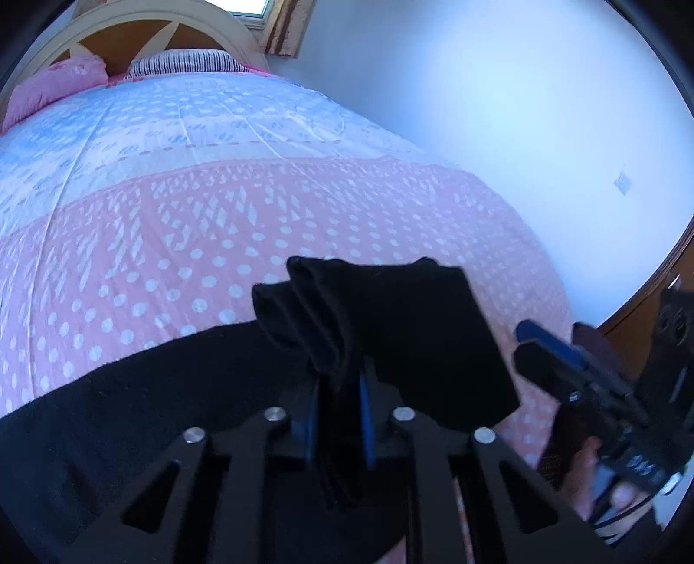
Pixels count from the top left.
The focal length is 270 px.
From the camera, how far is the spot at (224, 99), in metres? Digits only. 0.468
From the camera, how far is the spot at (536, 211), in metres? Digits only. 0.937
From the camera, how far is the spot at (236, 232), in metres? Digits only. 0.195
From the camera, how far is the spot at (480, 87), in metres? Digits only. 0.918
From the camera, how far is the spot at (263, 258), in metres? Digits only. 0.186
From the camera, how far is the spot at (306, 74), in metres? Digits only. 1.410
